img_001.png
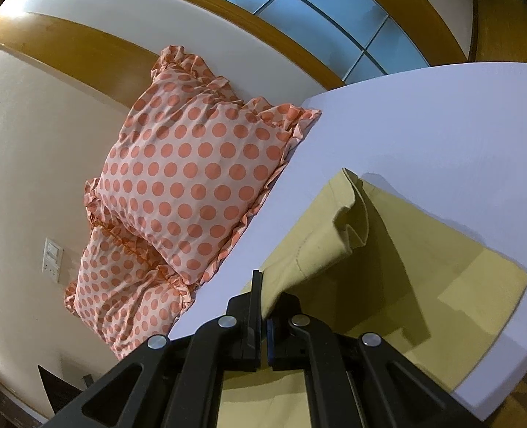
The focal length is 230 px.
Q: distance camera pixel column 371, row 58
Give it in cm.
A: 85cm
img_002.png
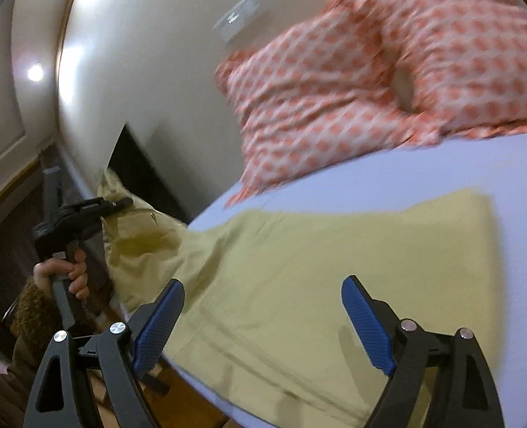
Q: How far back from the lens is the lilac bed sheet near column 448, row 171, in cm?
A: 21cm
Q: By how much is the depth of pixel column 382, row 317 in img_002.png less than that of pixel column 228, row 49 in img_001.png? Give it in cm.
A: 41cm
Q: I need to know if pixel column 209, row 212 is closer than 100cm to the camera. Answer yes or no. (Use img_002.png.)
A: yes
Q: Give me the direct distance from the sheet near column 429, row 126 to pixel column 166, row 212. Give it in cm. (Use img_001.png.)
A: 42cm
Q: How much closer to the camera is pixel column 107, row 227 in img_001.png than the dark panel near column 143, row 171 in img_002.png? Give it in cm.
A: 40cm
